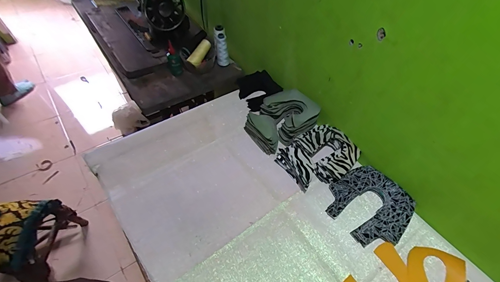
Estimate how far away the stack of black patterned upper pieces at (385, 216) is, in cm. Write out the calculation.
Edge pixels: (330, 183), (397, 243)
Physical size ≈ 22.4 cm
Apparent size = √((397 - 330)² + (243 - 183)²) = 90 px
Focal length ≈ 260 px
Distance = focal length × physical size / apparent size = 260 × 22.4 / 90 = 64.7 cm
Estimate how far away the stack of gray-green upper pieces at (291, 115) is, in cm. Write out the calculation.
Edge pixels: (253, 141), (310, 99)
Physical size ≈ 21.4 cm
Apparent size = √((310 - 253)² + (141 - 99)²) = 71 px
Distance = focal length × physical size / apparent size = 260 × 21.4 / 71 = 78.4 cm
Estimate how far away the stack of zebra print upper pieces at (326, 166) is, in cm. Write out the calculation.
Edge pixels: (293, 179), (343, 132)
Physical size ≈ 18.8 cm
Apparent size = √((343 - 293)² + (179 - 132)²) = 69 px
Distance = focal length × physical size / apparent size = 260 × 18.8 / 69 = 70.8 cm
